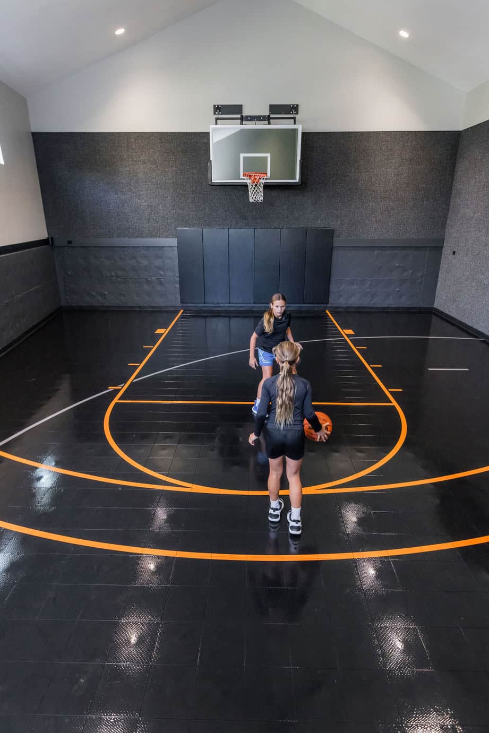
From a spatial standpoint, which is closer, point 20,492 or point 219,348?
point 20,492

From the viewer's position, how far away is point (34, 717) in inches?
94.1

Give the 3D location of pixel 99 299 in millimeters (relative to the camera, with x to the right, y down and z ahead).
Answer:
(-3922, -1826, 11442)

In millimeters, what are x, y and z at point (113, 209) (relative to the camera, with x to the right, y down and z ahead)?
(-3317, -3967, 10658)

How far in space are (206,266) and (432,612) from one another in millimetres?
9362

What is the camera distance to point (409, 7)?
24.5ft

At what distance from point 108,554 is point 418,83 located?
11.5 metres

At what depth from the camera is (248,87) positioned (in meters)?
9.72

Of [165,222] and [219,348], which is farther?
[165,222]

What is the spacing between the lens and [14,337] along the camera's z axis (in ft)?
28.8

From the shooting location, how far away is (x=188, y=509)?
12.8 feet

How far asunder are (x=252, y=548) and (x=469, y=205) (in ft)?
30.7

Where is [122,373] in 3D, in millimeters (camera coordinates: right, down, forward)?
(-2035, 109, 7111)

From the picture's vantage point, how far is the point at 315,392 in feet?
20.9

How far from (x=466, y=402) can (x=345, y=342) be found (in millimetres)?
3059

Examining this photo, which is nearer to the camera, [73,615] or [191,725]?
[191,725]

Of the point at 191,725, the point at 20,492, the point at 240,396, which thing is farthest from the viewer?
the point at 240,396

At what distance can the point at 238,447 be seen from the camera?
4905mm

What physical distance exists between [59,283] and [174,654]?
34.3 ft

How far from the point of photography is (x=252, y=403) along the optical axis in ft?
19.8

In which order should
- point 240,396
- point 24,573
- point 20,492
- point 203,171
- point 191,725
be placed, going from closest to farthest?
point 191,725, point 24,573, point 20,492, point 240,396, point 203,171

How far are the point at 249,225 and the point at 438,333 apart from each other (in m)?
5.24

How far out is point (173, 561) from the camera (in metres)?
3.38
